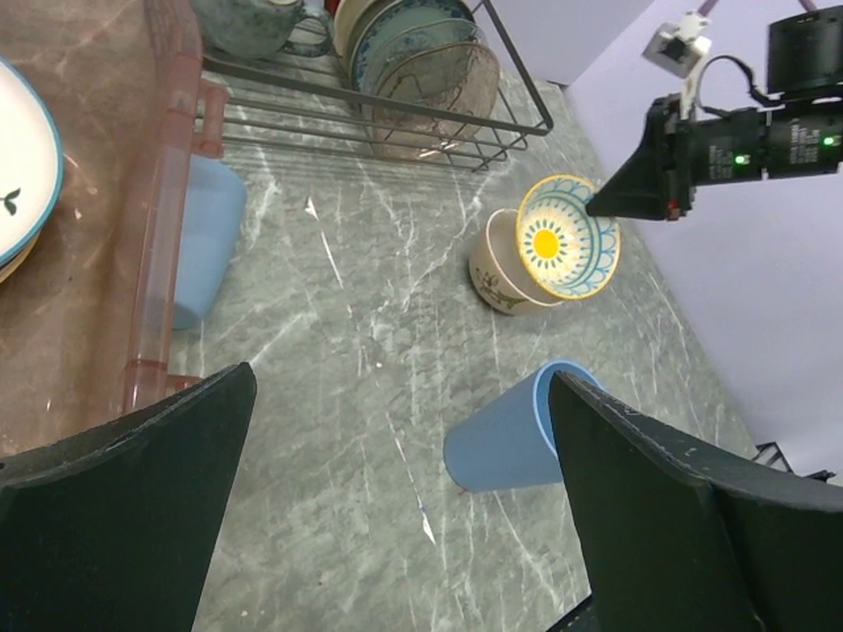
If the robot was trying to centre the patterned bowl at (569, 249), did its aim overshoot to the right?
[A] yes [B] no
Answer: [B] no
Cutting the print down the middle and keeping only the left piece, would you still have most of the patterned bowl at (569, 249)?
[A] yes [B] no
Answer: [B] no
